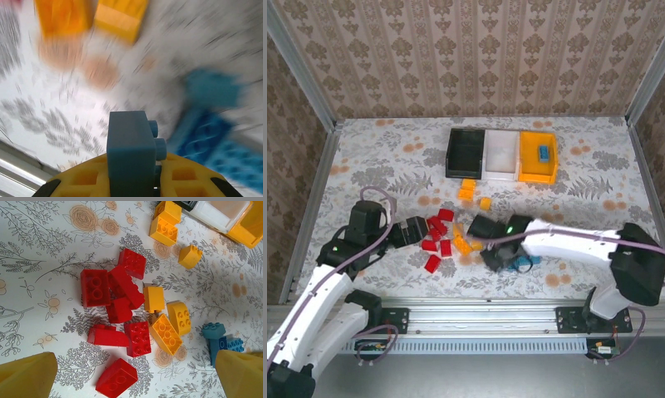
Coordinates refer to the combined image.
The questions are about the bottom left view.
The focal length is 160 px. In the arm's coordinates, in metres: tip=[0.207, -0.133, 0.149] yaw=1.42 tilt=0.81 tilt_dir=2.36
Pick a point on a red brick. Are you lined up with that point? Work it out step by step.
Red brick: at (117, 378)
Spot straight below the gripper: (80, 342)
Offset right in the image: about 0.042 m
Offset up in the image: about -0.045 m
Image right, in the arm's axes = (cos(yaw), sin(yaw)) = (cos(1.42), sin(1.42)) = (0.150, 0.989)
Image up, in the arm's axes = (-sin(yaw), cos(yaw)) = (-0.989, 0.150)
Move = offset right * image right + offset up * image up = 0.042 * (0.150, 0.989) + (-0.045) * (-0.989, 0.150) = (0.051, 0.035) m
New position = tip + move = (0.207, -0.133) + (0.051, 0.035) = (0.258, -0.098) m
Length of the move = sqrt(0.051^2 + 0.035^2) = 0.062 m
Lined up (within 0.02 m)? 0.062 >= 0.02, so no
